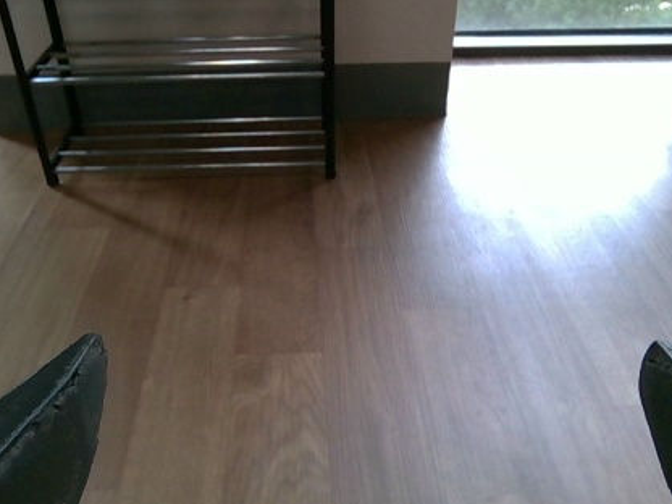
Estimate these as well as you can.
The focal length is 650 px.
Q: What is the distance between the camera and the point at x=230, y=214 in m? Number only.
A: 1.034
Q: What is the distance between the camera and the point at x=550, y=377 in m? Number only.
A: 0.773
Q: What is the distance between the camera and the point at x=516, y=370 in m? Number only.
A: 0.782
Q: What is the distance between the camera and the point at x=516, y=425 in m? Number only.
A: 0.718
